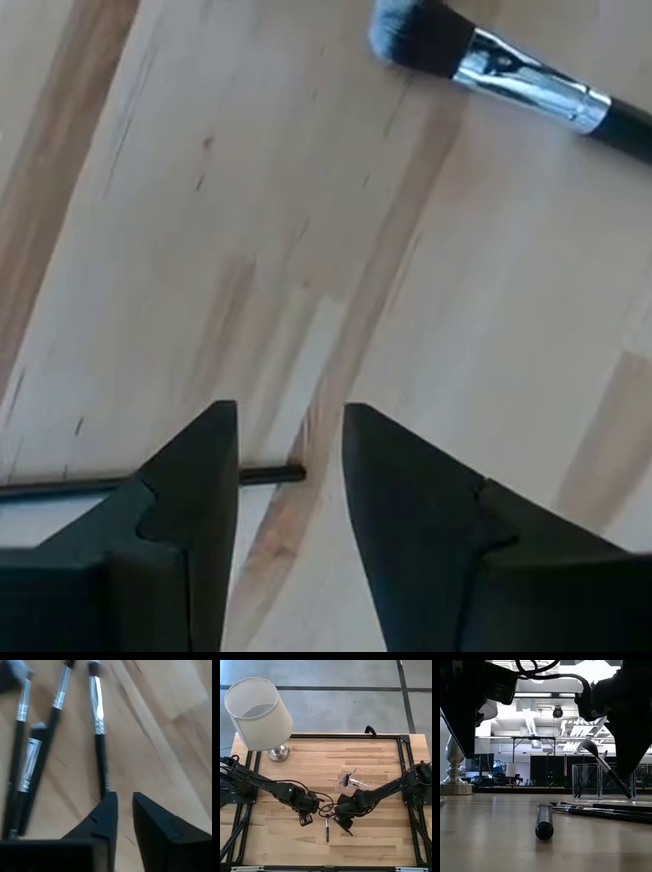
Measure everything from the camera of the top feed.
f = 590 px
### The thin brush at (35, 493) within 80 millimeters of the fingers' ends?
no

